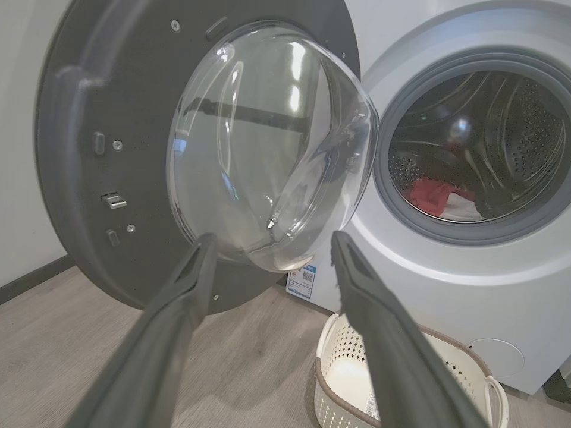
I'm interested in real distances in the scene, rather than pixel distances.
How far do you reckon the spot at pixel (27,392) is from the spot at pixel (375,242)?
78.8 cm.
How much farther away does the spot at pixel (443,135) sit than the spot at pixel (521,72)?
37.1 cm.
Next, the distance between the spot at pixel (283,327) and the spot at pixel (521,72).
70.8 cm.
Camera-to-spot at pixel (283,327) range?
76.6 cm.
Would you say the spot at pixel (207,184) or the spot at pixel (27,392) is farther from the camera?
The spot at pixel (27,392).
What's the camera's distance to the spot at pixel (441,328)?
64.9 cm.
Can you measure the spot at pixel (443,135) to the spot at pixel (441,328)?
49.5 cm.
